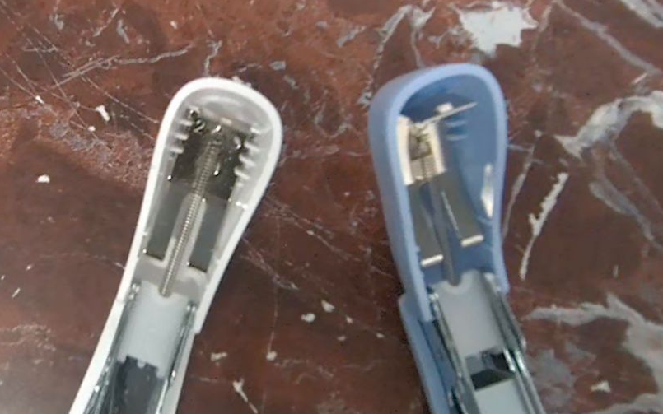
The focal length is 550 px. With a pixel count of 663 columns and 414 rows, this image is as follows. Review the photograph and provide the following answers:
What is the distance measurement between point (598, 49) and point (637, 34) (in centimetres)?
1.3

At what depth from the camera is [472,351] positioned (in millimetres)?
165

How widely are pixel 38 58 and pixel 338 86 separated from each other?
0.09 metres

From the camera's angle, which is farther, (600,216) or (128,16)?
(600,216)

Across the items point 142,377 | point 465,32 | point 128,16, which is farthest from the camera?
point 465,32

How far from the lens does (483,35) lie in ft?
0.63

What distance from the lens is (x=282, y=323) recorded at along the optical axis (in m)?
0.17

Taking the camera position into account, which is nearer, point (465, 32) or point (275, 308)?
point (275, 308)

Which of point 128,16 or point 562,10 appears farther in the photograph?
point 562,10

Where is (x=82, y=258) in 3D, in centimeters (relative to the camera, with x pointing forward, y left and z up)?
(14.9, 7.0, -1.5)

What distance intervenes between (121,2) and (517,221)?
5.14 inches

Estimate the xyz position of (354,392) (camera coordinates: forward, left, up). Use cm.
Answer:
(17.0, -0.4, -4.8)

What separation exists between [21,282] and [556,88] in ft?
0.55

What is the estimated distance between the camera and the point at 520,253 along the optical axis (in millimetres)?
188

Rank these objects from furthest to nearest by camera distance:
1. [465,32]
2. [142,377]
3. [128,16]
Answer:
[465,32]
[128,16]
[142,377]

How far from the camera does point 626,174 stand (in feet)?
0.66

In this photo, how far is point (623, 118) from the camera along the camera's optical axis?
20.1 cm

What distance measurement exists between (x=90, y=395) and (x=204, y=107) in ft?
0.26

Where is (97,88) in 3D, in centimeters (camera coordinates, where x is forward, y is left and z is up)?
(15.3, 6.8, 3.3)

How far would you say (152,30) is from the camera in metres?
0.16

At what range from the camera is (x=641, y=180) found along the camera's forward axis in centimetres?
20.1

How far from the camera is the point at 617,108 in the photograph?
0.661 ft

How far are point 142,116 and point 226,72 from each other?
0.03 meters
